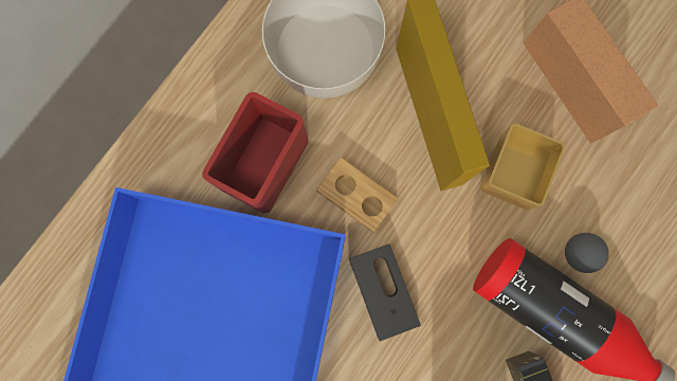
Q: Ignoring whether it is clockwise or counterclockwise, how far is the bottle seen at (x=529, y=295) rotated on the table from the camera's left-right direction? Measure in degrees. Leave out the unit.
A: 35
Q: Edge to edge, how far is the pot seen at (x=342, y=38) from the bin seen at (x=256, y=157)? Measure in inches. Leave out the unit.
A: 1.2
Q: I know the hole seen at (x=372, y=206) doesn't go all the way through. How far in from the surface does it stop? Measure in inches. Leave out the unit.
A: 0.6
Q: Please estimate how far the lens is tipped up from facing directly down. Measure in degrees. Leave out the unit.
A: 8
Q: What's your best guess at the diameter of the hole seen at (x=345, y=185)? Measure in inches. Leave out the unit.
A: 0.8
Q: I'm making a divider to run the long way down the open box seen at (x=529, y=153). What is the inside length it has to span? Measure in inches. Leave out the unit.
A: 2.5
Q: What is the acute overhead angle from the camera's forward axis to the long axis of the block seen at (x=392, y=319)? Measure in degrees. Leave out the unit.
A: 17
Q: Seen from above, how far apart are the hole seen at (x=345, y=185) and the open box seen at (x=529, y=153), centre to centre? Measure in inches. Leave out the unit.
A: 7.1
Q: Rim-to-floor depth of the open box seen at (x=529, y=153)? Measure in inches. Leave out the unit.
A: 1.3
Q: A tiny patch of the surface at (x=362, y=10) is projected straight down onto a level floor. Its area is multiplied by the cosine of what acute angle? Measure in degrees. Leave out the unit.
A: 77
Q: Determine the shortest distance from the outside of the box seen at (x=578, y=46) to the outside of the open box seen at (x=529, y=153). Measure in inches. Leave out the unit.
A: 1.6
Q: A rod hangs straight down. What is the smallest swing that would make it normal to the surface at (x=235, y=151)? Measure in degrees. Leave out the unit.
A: 90
